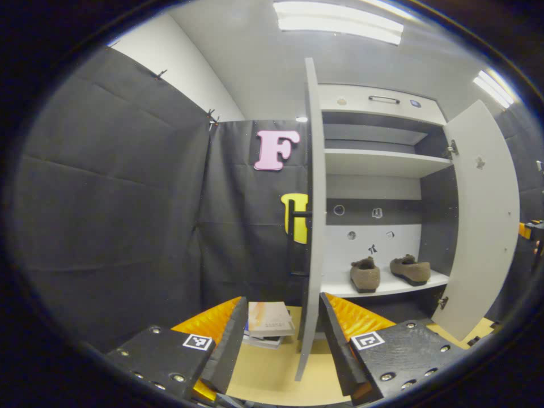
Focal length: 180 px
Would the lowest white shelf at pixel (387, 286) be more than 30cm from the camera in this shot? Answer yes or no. Yes.
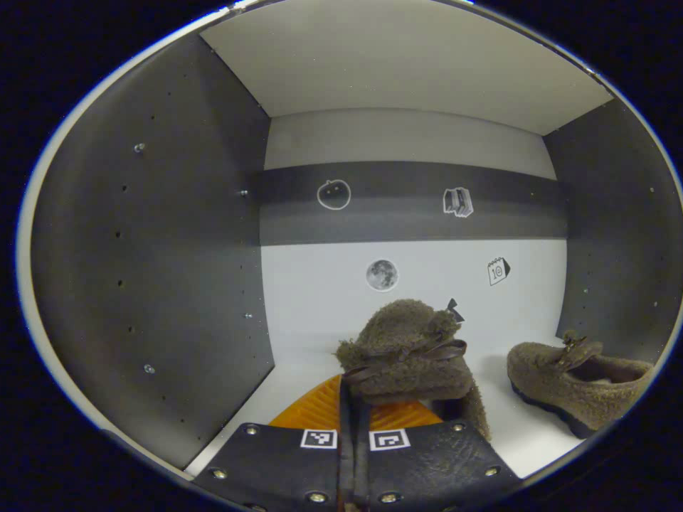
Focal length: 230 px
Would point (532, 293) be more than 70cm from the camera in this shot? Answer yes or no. No.
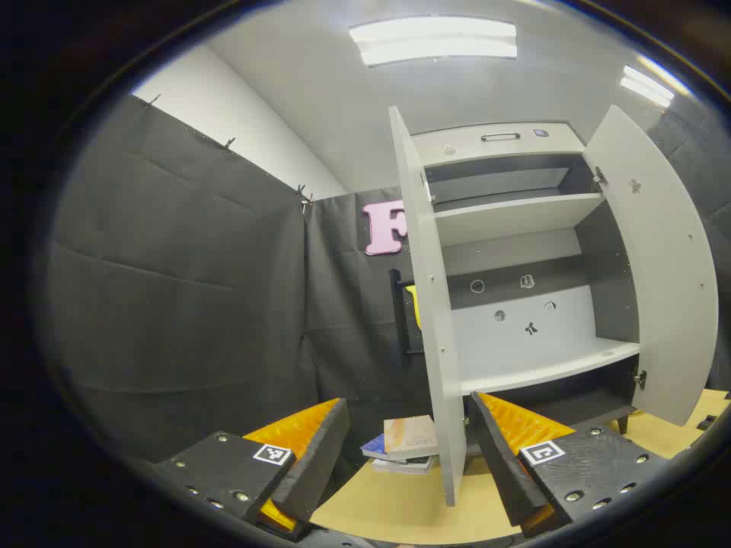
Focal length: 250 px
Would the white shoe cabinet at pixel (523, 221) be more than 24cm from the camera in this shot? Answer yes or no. Yes.
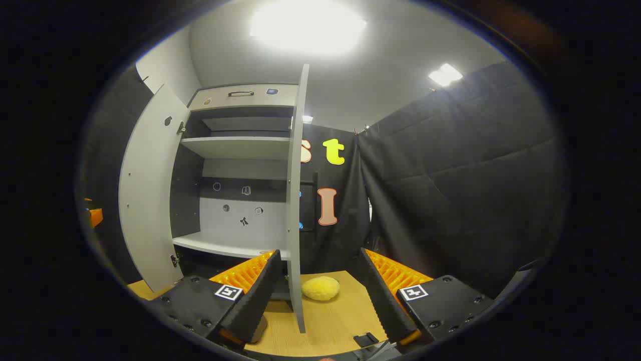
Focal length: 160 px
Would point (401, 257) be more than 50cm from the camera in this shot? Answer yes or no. Yes.
